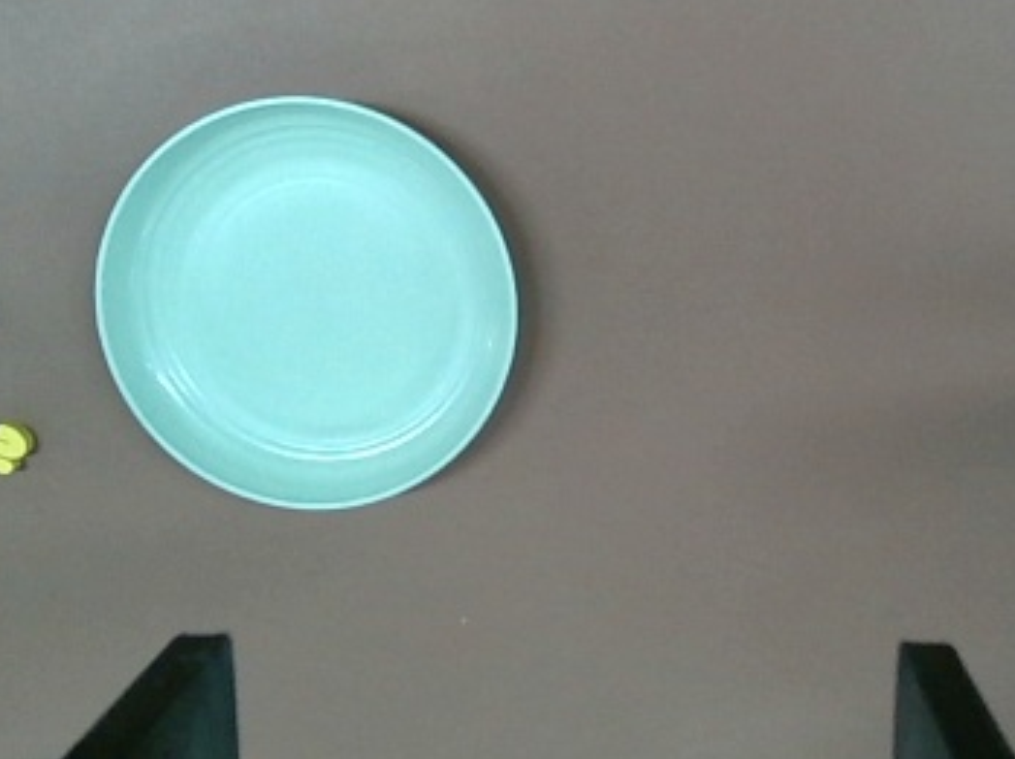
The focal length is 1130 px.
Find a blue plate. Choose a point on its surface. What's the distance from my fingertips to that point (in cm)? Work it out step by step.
Where the fingertips would meet: pixel (575, 667), depth ≈ 16.4 cm
Blue plate: pixel (303, 280), depth ≈ 54.6 cm
Forward = object depth - fingertip depth = 54.6 - 16.4 = 38.2 cm
Right of the fingertips ≈ -15.7 cm
Down from the fingertips ≈ -4.9 cm
Straight-line distance = √(forward² + right² + down²) = √(38.2² + (-15.7)² + (-4.9)²) = 41.6 cm
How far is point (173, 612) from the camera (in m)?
0.582
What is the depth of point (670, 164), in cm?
54.0
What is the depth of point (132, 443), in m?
0.566
